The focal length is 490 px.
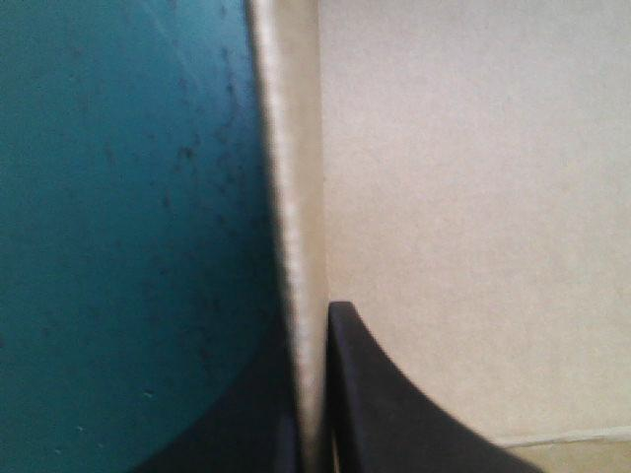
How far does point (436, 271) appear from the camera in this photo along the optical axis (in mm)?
189

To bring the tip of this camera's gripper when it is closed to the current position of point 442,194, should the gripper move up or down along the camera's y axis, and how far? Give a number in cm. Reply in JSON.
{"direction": "up", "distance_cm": 3.8}

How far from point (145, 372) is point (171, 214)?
0.063 metres

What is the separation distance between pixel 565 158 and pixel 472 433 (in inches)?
5.80

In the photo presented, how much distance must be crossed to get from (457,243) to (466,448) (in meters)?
0.133

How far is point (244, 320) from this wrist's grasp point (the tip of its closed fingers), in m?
0.070

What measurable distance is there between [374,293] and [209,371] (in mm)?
70

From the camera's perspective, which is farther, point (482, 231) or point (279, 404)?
point (482, 231)

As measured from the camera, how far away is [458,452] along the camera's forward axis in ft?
0.197

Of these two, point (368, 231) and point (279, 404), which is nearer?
point (279, 404)

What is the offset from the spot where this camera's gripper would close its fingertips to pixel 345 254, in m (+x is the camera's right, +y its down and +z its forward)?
(0.011, -0.015, 0.065)

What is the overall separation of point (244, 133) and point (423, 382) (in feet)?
0.392

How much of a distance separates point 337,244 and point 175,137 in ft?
0.231

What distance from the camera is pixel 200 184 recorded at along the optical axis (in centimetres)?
17.4

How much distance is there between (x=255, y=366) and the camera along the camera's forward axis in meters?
0.088

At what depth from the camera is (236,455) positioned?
6.2cm

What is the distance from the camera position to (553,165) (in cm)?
18.4

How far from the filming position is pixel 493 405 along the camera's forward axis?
19.8cm

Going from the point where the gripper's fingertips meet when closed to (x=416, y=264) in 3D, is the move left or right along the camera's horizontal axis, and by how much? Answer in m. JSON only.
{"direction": "right", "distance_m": 0.039}

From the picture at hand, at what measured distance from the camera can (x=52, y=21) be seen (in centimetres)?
16.4

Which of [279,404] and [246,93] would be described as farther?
[246,93]

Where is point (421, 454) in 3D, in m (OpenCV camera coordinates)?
(0.013, 0.030, 0.060)

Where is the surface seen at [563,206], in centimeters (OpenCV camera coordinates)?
(9.6, -0.2, 18.8)

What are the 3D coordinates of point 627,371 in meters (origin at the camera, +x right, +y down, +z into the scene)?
(0.127, 0.065, 0.199)

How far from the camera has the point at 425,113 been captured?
0.177 m
